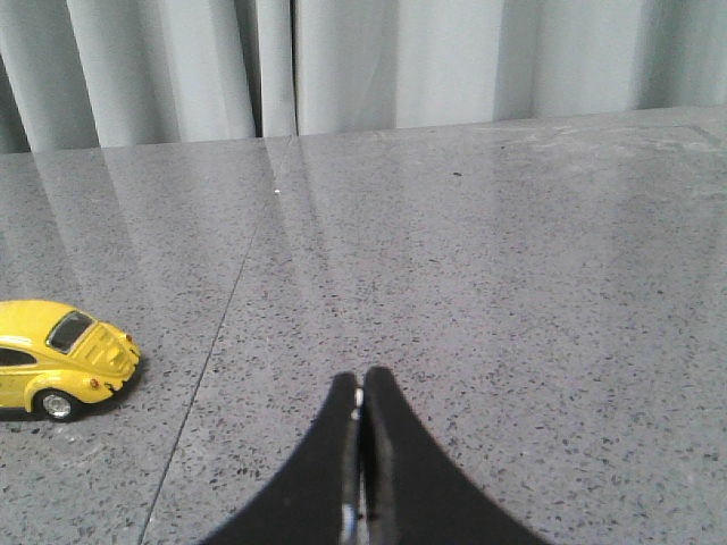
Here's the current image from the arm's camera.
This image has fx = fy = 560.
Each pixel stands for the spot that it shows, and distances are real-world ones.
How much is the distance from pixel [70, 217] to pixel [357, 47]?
Close to 35.5 centimeters.
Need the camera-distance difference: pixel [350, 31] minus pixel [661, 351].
36.7 centimeters more distance.
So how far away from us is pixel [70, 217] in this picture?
The camera is 47.2 centimeters from pixel [70, 217].
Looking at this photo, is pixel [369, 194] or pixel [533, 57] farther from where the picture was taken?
Pixel [533, 57] is more distant.
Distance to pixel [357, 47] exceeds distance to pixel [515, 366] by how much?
It's 38.3 centimeters deeper.
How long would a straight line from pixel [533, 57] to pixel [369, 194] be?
Somewhere around 32.3 centimeters.
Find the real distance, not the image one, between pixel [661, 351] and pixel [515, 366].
That's roughly 6.8 centimeters.
